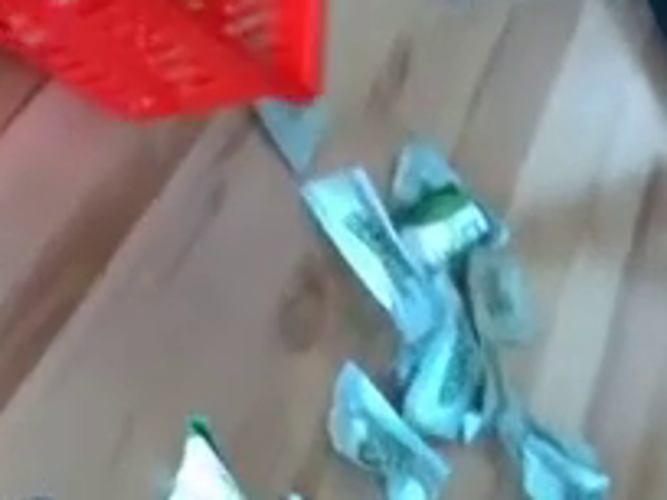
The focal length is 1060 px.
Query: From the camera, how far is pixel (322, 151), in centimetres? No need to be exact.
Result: 38 cm.
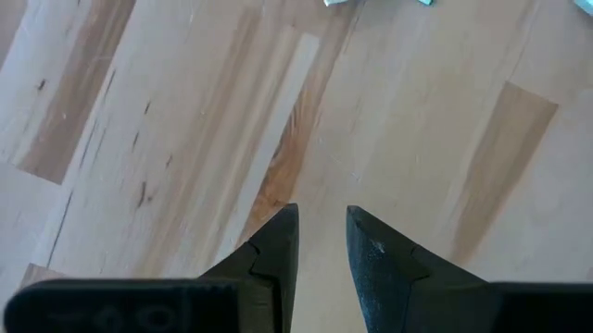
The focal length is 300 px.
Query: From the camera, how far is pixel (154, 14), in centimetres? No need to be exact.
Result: 14 cm.
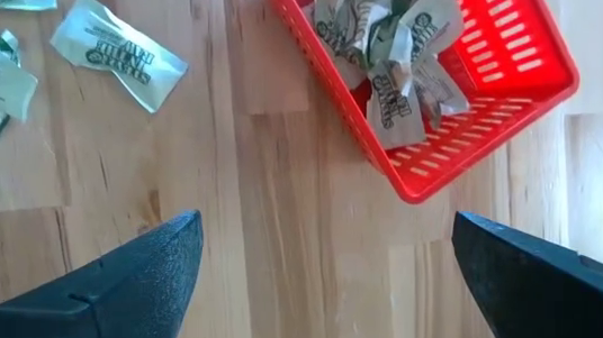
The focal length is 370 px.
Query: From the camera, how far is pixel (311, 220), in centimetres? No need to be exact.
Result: 22 cm.
